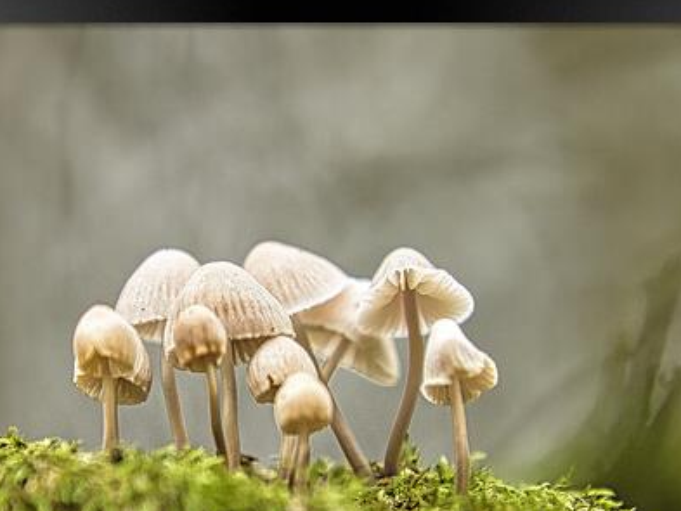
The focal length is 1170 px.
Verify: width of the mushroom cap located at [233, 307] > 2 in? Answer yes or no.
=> no
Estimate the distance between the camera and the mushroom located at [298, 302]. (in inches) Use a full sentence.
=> The distance from the camera to the mushroom located at [298, 302] comes out to 8.1 in.
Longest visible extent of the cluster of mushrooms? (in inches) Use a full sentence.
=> The longest measurement of the cluster of mushrooms is around 2.8 in.
